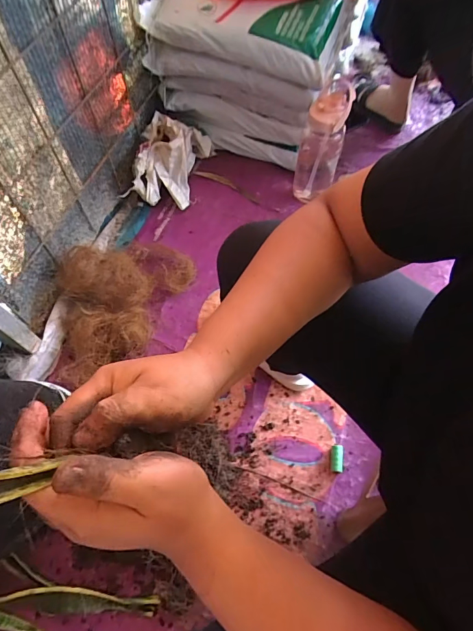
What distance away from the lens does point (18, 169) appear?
29.59 inches

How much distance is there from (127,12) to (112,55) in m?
0.111

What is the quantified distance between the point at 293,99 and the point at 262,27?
0.171 meters

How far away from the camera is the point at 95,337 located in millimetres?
836

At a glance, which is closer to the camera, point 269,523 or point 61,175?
point 269,523

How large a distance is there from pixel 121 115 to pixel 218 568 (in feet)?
3.557

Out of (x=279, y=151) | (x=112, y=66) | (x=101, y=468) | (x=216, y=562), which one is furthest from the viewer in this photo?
(x=279, y=151)

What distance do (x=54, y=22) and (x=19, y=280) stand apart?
0.496m

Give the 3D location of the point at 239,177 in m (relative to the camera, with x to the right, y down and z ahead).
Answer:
(0.009, -0.423, 1.189)

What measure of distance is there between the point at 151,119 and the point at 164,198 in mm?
228

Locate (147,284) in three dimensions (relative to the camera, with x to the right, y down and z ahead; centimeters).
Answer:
(-20.7, -7.3, 90.8)

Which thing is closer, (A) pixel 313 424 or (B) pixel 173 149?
(A) pixel 313 424

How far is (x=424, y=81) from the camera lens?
130.2cm

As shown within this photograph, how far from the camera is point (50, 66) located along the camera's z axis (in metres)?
0.743

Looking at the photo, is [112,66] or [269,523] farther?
[112,66]

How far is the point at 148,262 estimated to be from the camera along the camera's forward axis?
0.970 m

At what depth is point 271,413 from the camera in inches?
33.25

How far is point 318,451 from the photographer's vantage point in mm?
805

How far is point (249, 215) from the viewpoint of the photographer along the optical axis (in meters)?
1.125

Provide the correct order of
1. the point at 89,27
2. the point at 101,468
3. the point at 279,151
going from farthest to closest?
the point at 279,151 > the point at 89,27 > the point at 101,468

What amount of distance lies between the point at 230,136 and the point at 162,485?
115.0 centimetres

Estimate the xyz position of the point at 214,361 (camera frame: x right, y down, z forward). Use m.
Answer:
(-0.016, 0.035, 0.295)

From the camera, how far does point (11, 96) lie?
2.250 feet
